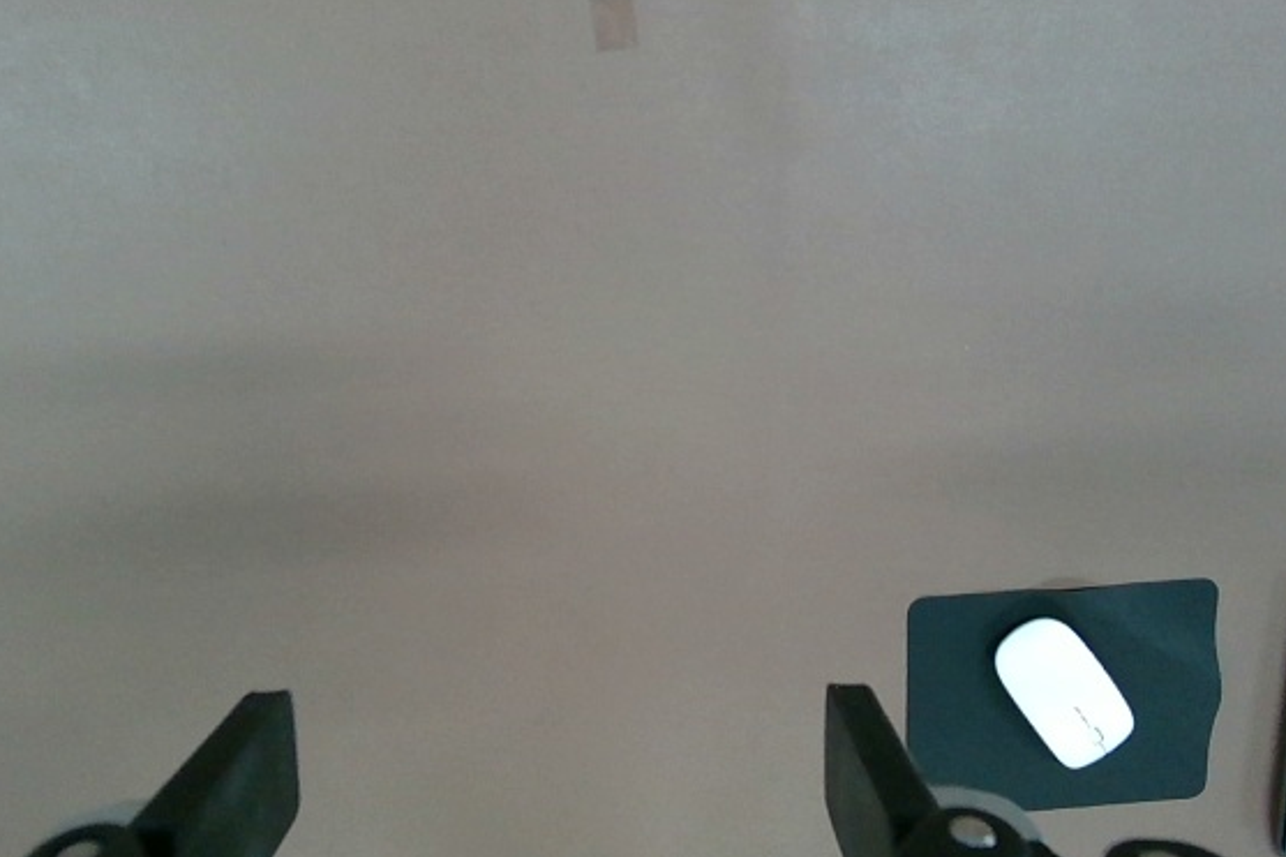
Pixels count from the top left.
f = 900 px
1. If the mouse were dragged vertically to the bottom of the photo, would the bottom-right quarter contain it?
Yes
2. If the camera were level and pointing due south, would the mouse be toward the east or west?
West
